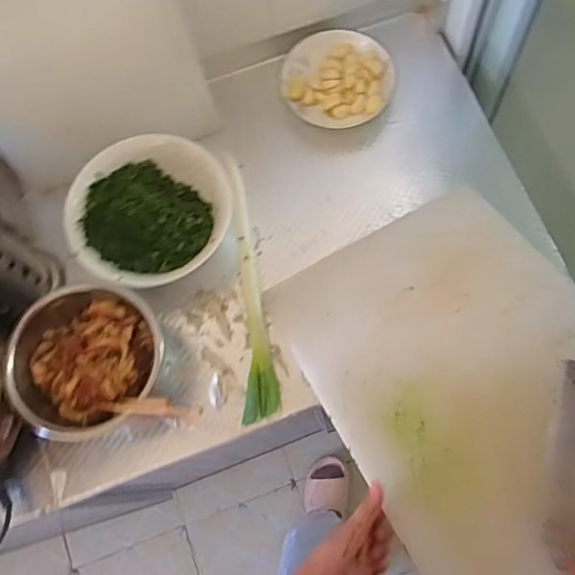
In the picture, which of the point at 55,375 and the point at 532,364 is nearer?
the point at 532,364

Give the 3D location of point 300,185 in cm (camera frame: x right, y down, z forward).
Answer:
(2.2, -15.4, 84.9)

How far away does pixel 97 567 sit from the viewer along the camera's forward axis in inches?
56.81

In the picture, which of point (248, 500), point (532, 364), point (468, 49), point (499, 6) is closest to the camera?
point (532, 364)

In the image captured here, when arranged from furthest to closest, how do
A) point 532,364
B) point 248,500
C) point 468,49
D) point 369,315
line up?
point 248,500 → point 468,49 → point 369,315 → point 532,364

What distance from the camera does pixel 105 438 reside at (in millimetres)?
748

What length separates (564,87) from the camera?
803mm

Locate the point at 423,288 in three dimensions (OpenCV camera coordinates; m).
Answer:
(0.181, 0.002, 0.711)

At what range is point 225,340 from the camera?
77.1 centimetres

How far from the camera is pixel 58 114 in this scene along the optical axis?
30.17 inches

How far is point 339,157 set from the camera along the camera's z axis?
0.853m

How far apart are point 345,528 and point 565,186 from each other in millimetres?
607

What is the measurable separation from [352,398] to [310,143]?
0.415 meters

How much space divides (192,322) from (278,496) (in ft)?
2.744

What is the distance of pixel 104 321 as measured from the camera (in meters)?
0.751

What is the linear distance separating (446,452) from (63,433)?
0.491m

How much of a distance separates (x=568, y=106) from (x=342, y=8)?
1.350 feet

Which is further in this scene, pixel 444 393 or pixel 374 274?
pixel 374 274

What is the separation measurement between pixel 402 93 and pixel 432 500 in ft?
2.497

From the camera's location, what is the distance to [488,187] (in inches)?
34.57

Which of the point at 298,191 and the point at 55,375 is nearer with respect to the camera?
the point at 55,375

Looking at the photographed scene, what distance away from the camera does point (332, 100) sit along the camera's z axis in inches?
34.09

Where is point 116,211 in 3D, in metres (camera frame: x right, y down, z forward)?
(-0.225, -0.099, 0.754)
